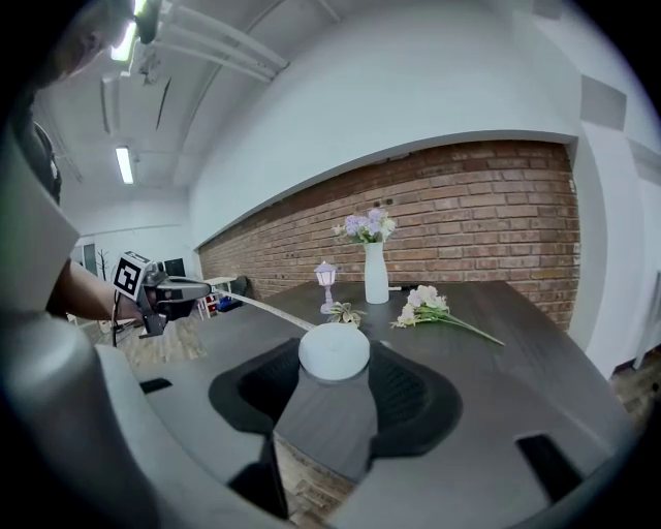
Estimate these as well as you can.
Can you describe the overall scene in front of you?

You are looking across a dark table with a white vase of flowers, a small lantern-shaped ornament and some loose flowers on it. Behind the table is a brick section set into a white wall, and part of a person is visible on the left. Your black gripper jaws are in the lower middle of the view.

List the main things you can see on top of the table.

A vase of flowers, a small lantern-shaped ornament, and loose artificial-looking flowers.

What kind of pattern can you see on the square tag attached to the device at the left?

The tag has a black-and-white blocky marker pattern on it.

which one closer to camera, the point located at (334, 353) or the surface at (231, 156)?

the point located at (334, 353)

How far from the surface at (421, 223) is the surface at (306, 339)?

about 0.795 m

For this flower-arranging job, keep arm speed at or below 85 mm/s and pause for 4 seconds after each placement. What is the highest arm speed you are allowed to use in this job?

The highest allowed arm speed is 85 mm/s.

